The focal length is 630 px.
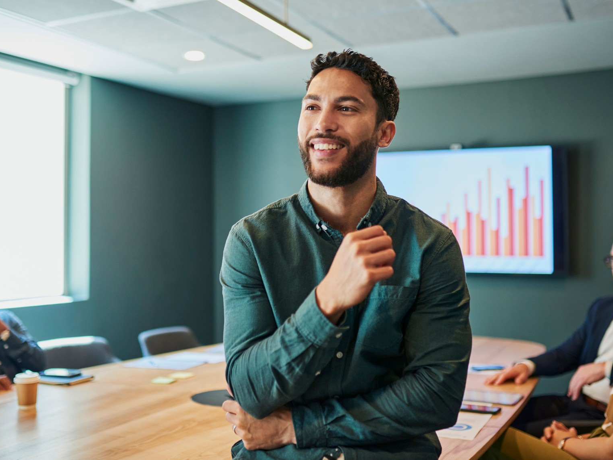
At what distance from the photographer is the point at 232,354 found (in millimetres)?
1253

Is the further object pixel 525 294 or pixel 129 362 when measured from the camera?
pixel 525 294

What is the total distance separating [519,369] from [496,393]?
339 mm

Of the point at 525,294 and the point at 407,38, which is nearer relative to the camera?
the point at 407,38

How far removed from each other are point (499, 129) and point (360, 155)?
14.0ft

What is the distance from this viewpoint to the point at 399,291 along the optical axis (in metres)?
1.28

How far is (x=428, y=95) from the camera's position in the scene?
5524 millimetres

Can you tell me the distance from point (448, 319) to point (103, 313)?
14.1 feet

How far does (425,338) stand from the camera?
128cm

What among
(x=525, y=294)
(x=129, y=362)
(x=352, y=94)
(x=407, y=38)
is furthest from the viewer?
(x=525, y=294)

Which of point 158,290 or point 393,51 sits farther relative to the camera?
point 158,290

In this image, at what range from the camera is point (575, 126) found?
5.05 meters

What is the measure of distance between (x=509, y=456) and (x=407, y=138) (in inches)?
152

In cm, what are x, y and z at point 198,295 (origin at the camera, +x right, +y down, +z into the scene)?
(-106, 65, 620)

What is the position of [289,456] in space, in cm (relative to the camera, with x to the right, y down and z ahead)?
(-3, 45, 127)

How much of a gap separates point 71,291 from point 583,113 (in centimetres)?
432

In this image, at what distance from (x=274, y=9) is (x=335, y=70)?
7.65 ft

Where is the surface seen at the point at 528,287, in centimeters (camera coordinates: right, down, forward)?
(180, 47, 517)

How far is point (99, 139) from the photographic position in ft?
16.6

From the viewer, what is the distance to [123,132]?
530 cm

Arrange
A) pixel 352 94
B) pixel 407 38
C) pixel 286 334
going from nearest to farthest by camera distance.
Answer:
pixel 286 334
pixel 352 94
pixel 407 38

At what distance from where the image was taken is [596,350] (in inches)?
135

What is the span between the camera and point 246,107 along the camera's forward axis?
6.28 metres
